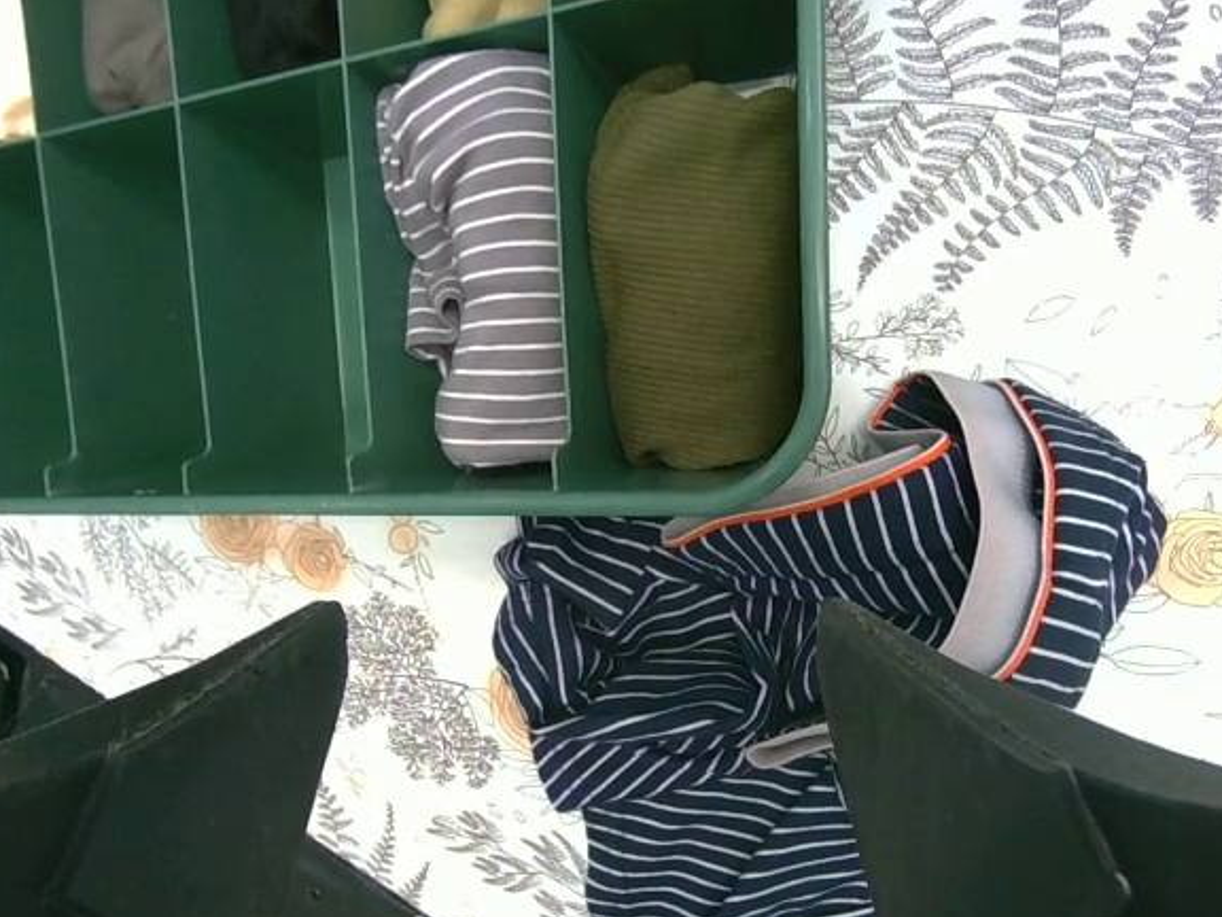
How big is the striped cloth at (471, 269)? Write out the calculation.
Actual size ≈ 10.4 cm
Endpoints: (461, 54), (481, 466)
Apparent size = √((481 − 461)² + (466 − 54)²) = 412 px
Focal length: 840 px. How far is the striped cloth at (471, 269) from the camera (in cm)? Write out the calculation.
Depth = focal length × actual size / apparent size = 840 × 10.4 / 412 = 21.2 cm
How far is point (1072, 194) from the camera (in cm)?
21.9
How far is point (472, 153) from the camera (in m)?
0.207
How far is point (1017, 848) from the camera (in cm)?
7.9
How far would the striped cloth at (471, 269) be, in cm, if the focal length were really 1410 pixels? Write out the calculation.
Depth = focal length × actual size / apparent size = 1410 × 10.4 / 412 = 35.6 cm
